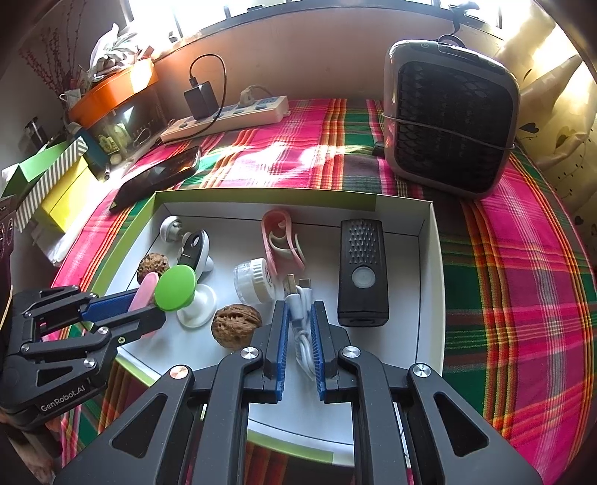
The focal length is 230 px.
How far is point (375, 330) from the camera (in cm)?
12.2
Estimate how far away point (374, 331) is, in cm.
12.2
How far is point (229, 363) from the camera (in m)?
0.072
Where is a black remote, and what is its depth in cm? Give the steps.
Location: (362, 269)
Opposite edges: (339, 273), (386, 273)
Span in the image = 386 − 339 = 47 px
Physical span ≈ 2.6 cm
Depth = focal length × physical span ÷ span in the image = 230 × 2.6 ÷ 47 = 12.7 cm
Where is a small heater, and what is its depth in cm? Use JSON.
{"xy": [452, 116], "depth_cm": 11.8}
